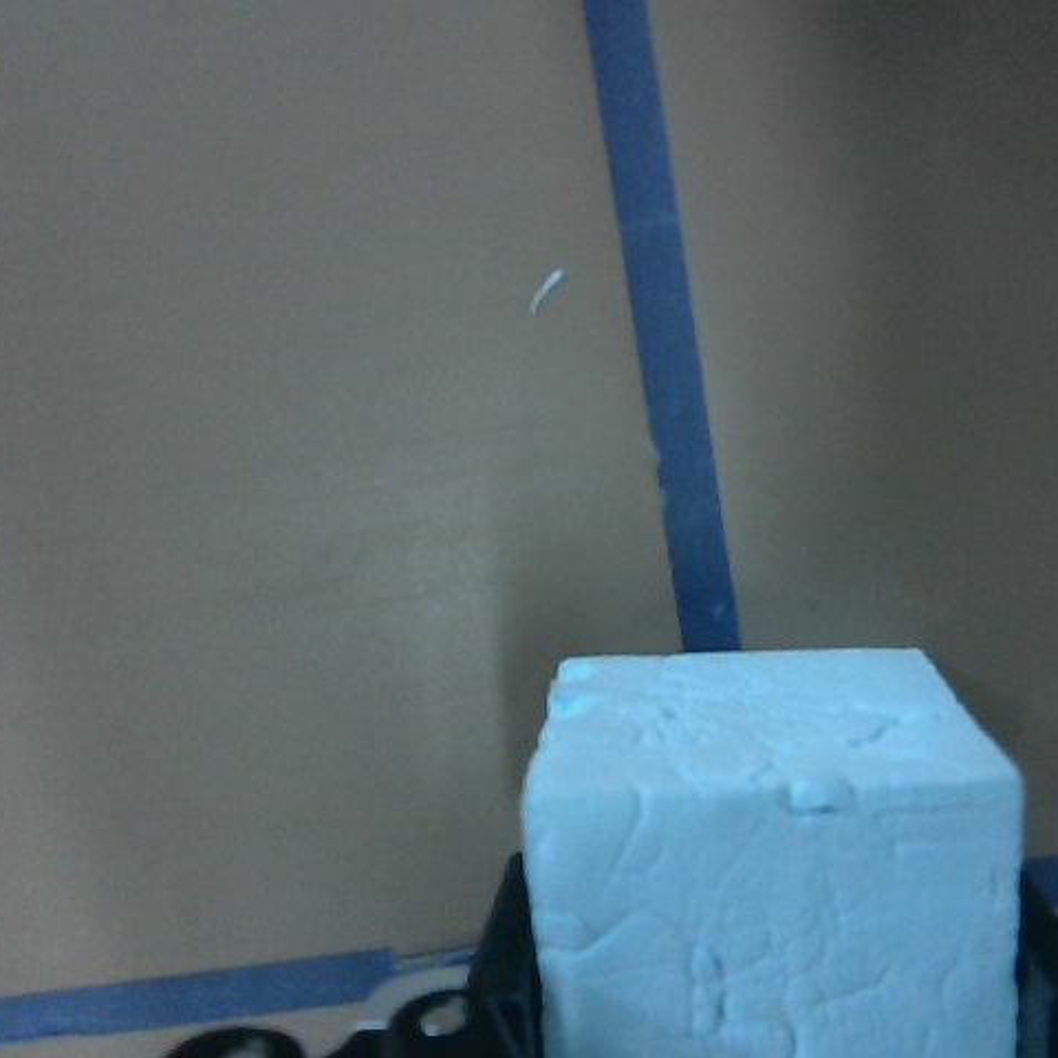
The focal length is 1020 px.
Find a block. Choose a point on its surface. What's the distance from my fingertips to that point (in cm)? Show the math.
Where the fingertips would meet: pixel (759, 899), depth ≈ 16.0 cm
Block: pixel (774, 838), depth ≈ 12.0 cm
Forward = object depth - fingertip depth = 12.0 - 16.0 = -4.0 cm
Right of the fingertips ≈ -0.1 cm
Down from the fingertips ≈ -2.2 cm
Total distance = √(forward² + right² + down²) = √((-4.0)² + (-0.1)² + (-2.2)²) = 4.6 cm
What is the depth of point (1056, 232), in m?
0.165
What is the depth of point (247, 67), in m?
0.161
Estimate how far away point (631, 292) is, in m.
0.166
